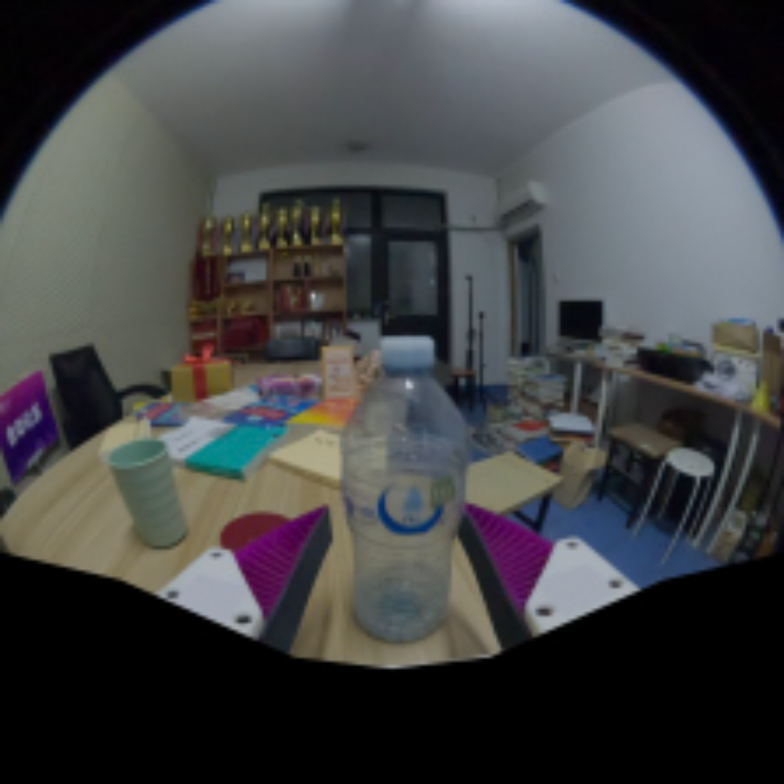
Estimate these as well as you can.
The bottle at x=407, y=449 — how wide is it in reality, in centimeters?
5.4
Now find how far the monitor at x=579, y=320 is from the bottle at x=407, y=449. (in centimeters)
261.9
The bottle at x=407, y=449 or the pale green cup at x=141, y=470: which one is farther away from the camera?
pale green cup
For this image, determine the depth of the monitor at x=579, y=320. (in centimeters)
215.8
